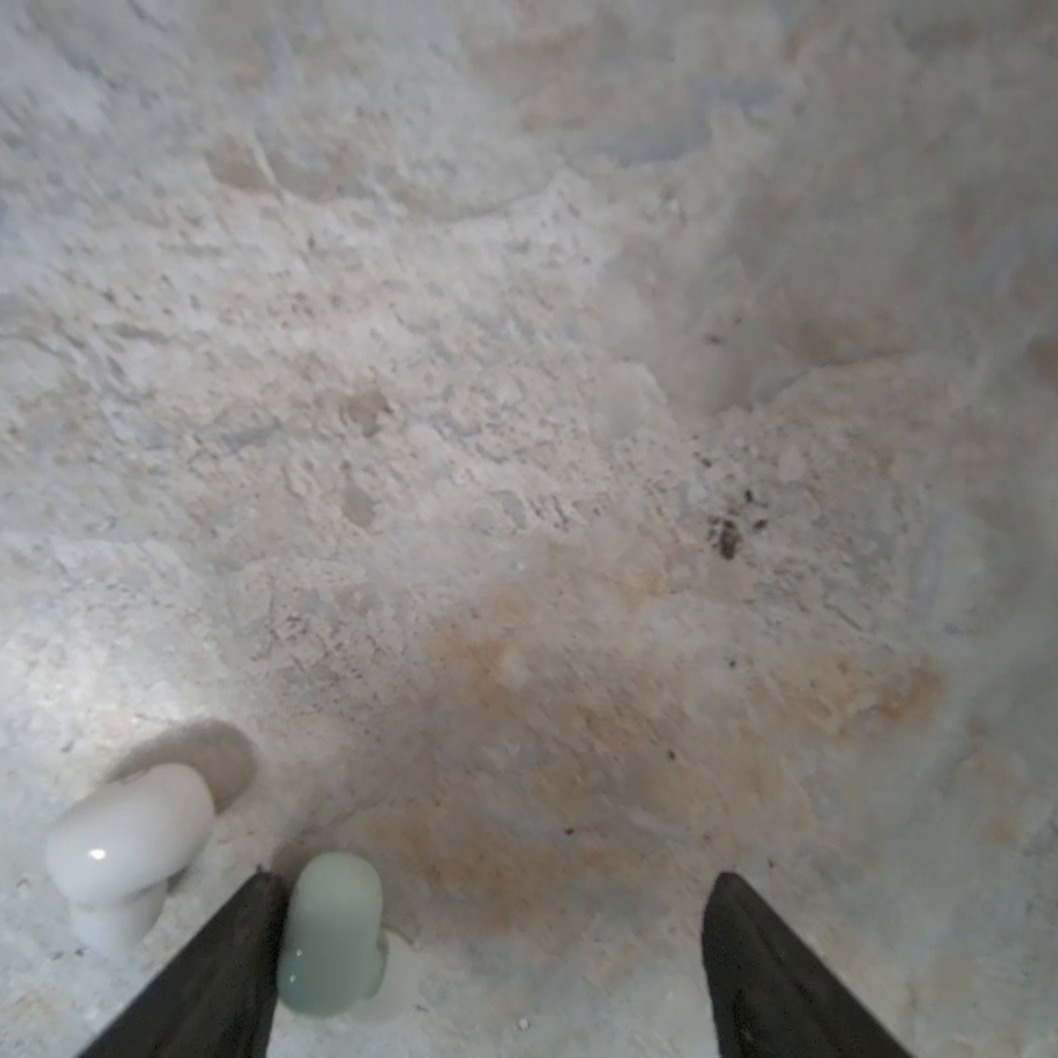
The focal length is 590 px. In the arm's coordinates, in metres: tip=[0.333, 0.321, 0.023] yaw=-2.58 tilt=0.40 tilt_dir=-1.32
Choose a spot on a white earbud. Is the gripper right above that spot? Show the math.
White earbud: pixel (126, 848)
Spot straight below the gripper: (486, 876)
Gap right in the image ≈ -0.051 m
Gap up in the image ≈ 0.015 m
Image right, in the arm's axes = (cos(yaw), sin(yaw)) = (cos(-2.58), sin(-2.58)) = (-0.846, -0.533)
Image up, in the arm's axes = (-sin(yaw), cos(yaw)) = (0.533, -0.846)
Move = gap right · image right + gap up · image up = -0.051 · (-0.846, -0.533) + 0.015 · (0.533, -0.846) = (0.051, 0.014) m
Goal = tip + move = (0.333, 0.321) + (0.051, 0.014) = (0.384, 0.335) m
Distance to move = √(0.051² + 0.014²) = 0.053 m
Lined up (within 0.02 m)? 0.053 ≥ 0.02, so no
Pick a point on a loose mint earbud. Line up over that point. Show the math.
Loose mint earbud: pixel (331, 934)
Spot straight below the gripper: (486, 876)
Gap right in the image ≈ -0.024 m
Gap up in the image ≈ 0.000 m
Image right, in the arm's axes = (cos(yaw), sin(yaw)) = (cos(-2.58), sin(-2.58)) = (-0.846, -0.533)
Image up, in the arm's axes = (-sin(yaw), cos(yaw)) = (0.533, -0.846)
Move = gap right · image right + gap up · image up = -0.024 · (-0.846, -0.533) + 0.000 · (0.533, -0.846) = (0.020, 0.013) m
Goal = tip + move = (0.333, 0.321) + (0.020, 0.013) = (0.353, 0.334) m
Distance to move = √(0.020² + 0.013²) = 0.024 m
Lined up before the move (within 0.02 m)? 0.024 ≥ 0.02, so no
